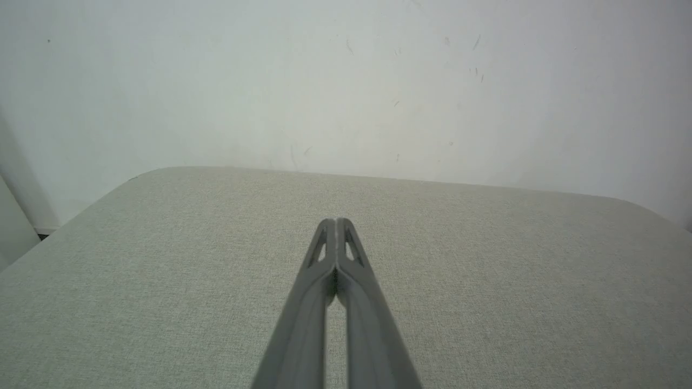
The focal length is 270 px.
The photo places point (x=200, y=159) at a depth of 67.2 centimetres.
The z-distance from the camera to point (x=364, y=31) is 54.2 centimetres.
The estimated distance from point (x=536, y=21) to point (x=534, y=133) is 25.2 centimetres.
